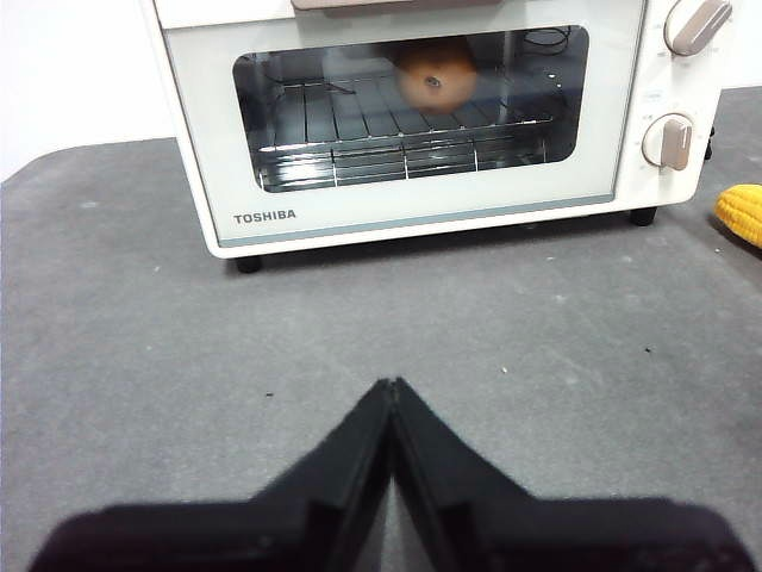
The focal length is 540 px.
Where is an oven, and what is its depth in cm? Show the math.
Pixel: (432, 107)
Endpoints: (176, 129), (711, 129)
Apparent span = 711 - 176 = 535 px
Physical span ≈ 35.7 cm
Depth = focal length * physical span / apparent span = 540 * 35.7 / 535 = 36.0 cm
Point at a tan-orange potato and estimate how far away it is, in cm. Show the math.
Pixel: (437, 74)
Endpoints: (397, 80), (476, 73)
Apparent span = sqrt((476 - 397)^2 + (80 - 73)^2) = 79 px
Physical span ≈ 5.0 cm
Depth = focal length * physical span / apparent span = 540 * 5.0 / 79 = 34.2 cm
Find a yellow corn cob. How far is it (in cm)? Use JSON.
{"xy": [739, 203], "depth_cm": 40.4}
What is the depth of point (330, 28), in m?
0.31
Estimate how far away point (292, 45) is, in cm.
31.7
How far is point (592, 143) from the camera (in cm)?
37.8
